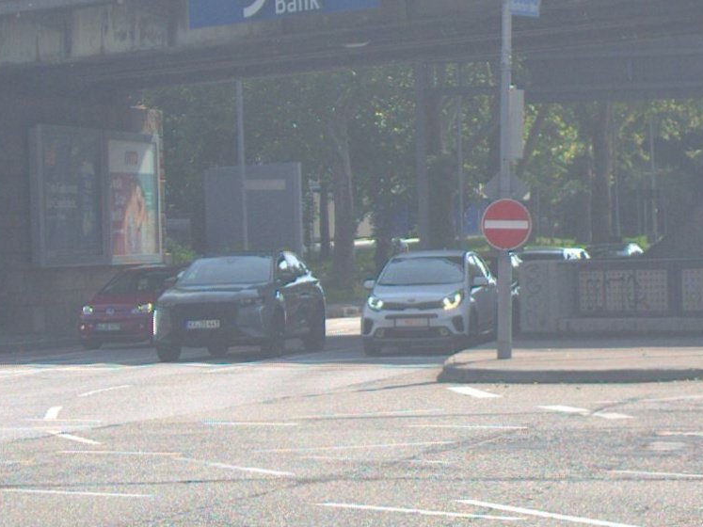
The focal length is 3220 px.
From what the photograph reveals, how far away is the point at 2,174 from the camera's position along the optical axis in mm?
62636

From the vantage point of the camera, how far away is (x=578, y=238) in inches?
1489

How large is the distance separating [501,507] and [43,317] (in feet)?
154

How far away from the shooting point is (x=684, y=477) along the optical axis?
61.8ft

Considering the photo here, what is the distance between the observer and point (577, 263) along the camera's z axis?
4546cm

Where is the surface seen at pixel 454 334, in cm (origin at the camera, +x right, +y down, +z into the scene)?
(146, 101, 4623)

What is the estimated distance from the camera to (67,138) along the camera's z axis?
208 feet

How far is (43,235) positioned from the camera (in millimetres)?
62606

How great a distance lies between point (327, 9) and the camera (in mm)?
54249

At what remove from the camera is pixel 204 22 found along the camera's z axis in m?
58.8

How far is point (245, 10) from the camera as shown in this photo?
55965mm

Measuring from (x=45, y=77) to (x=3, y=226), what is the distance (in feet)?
14.4

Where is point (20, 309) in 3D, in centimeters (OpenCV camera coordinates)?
(-643, 89, 6245)

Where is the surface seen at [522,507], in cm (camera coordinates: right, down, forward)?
(85, 121, 1617)
